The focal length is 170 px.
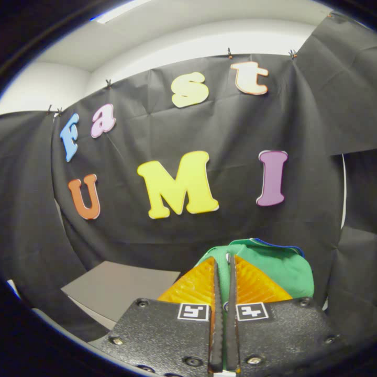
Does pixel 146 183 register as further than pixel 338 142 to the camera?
Yes

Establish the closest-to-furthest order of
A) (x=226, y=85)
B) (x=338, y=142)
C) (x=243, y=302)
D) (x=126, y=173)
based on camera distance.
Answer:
(x=243, y=302)
(x=338, y=142)
(x=226, y=85)
(x=126, y=173)

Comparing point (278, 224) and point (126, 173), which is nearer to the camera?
point (278, 224)

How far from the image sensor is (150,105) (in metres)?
0.743

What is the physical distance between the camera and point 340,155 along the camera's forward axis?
516 mm

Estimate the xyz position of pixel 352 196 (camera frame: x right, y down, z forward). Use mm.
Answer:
(706, 42, 473)

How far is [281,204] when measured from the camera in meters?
0.637

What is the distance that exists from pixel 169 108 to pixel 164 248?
0.786m

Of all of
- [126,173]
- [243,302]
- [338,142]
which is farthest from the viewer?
[126,173]

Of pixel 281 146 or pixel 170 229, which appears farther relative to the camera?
pixel 170 229

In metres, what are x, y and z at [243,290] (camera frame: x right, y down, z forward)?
(0.029, 0.070, 0.079)

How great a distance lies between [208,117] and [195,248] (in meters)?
0.687

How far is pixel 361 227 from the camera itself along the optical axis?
40.7 cm

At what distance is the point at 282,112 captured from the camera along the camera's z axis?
0.584m

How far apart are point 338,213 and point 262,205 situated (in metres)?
0.386

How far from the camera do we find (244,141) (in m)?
0.653

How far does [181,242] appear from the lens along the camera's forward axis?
77.5cm

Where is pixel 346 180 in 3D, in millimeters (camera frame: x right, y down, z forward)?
(700, -51, 510)

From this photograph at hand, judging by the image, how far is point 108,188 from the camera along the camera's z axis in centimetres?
87.7

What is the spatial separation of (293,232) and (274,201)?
0.190 metres

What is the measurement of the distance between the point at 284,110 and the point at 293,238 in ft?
2.200

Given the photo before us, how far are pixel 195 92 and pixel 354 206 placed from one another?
0.956 metres

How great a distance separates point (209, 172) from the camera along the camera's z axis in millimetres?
704
